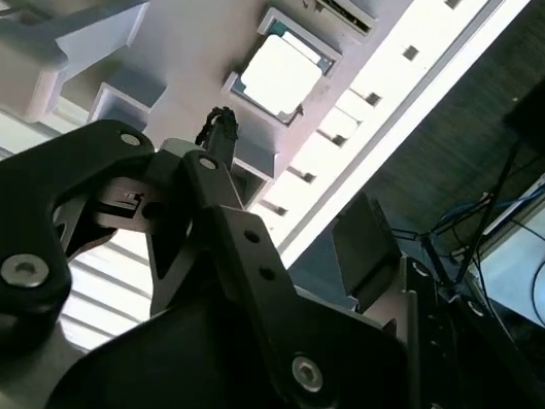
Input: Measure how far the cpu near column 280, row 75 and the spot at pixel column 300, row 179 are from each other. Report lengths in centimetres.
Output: 9.6
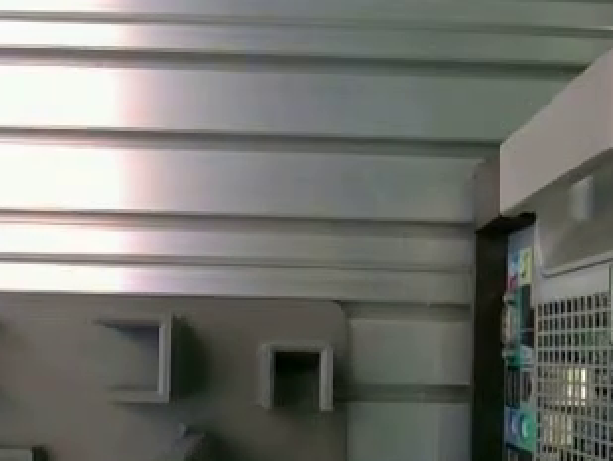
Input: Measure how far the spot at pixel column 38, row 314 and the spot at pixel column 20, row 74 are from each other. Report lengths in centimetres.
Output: 11.8
